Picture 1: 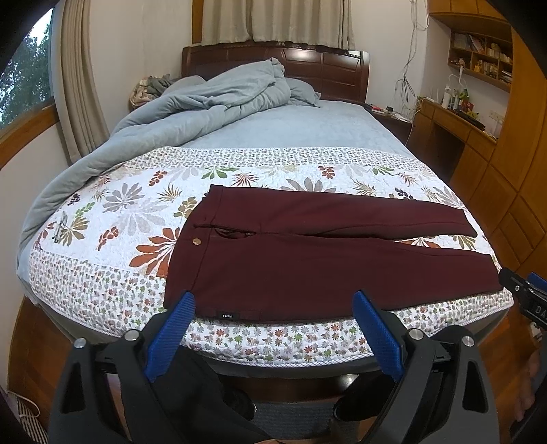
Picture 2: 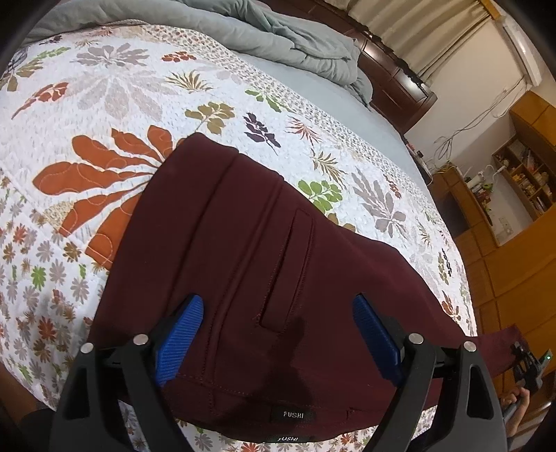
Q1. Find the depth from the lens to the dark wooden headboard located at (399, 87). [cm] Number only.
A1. 126.3

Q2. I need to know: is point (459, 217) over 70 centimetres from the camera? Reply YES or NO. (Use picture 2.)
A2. YES.

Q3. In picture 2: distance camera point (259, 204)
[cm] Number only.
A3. 15.6

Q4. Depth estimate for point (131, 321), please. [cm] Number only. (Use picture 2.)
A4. 8.5

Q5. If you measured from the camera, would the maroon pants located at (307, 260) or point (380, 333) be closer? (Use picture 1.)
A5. point (380, 333)

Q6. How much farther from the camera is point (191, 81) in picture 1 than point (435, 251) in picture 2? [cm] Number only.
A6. 89.6

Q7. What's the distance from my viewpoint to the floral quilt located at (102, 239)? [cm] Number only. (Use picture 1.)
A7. 42.0

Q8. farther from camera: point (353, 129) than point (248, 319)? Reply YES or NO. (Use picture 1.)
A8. YES.

